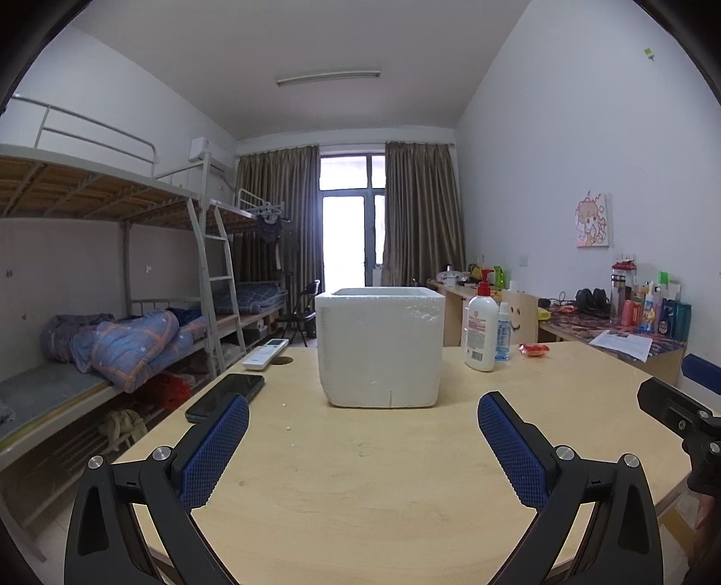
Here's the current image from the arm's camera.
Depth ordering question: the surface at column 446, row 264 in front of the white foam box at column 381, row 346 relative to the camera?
No.
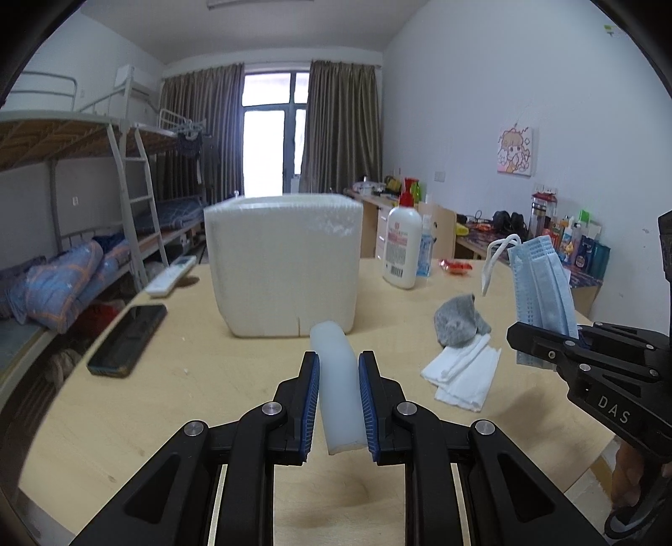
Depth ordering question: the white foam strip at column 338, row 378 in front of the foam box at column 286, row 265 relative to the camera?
Yes.
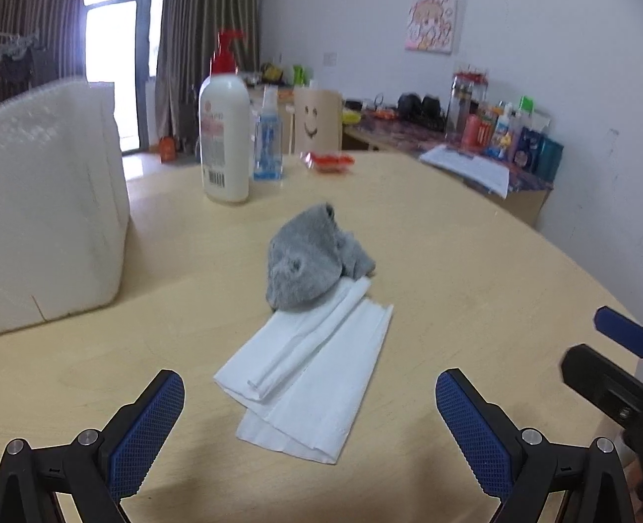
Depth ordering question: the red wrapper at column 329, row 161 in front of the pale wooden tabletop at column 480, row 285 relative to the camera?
No.
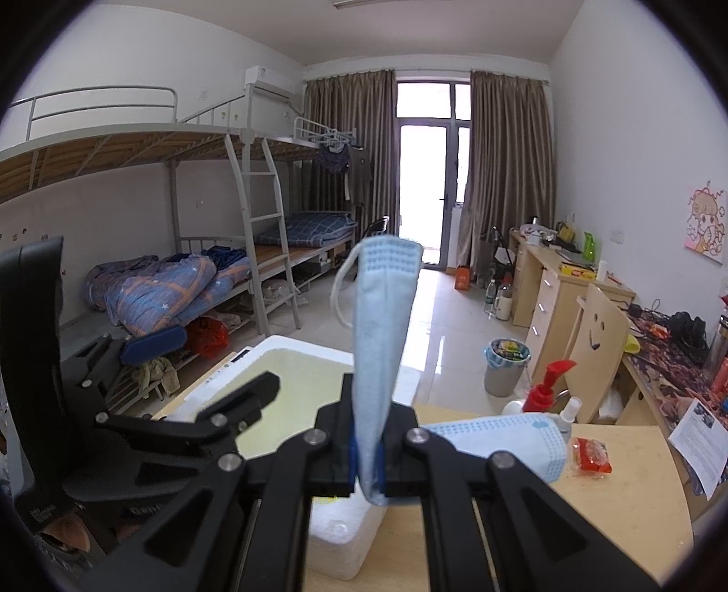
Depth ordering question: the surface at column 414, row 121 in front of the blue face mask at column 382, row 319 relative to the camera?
No.
